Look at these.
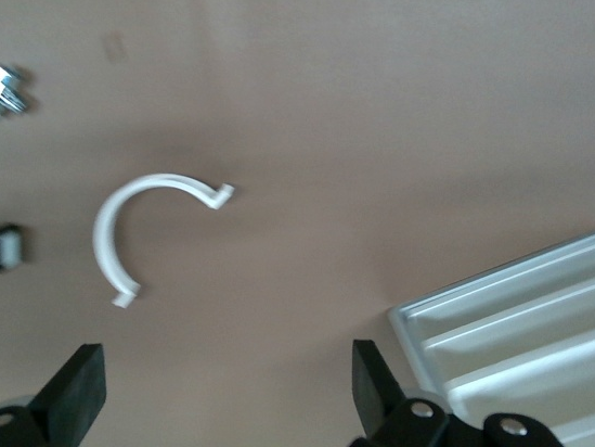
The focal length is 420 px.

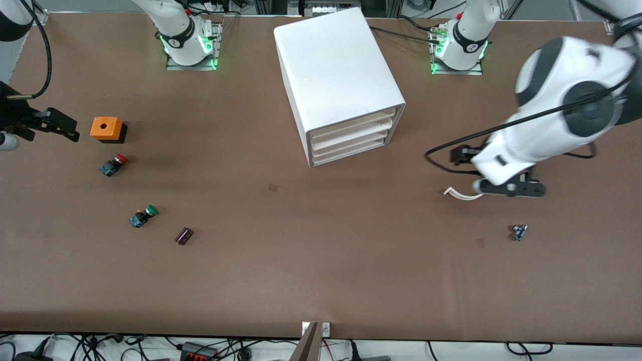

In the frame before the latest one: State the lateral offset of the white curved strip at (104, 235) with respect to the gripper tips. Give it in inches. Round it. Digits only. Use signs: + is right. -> -7
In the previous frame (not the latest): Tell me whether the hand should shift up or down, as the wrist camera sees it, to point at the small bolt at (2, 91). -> up
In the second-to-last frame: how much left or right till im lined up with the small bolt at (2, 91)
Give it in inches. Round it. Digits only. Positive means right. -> -10
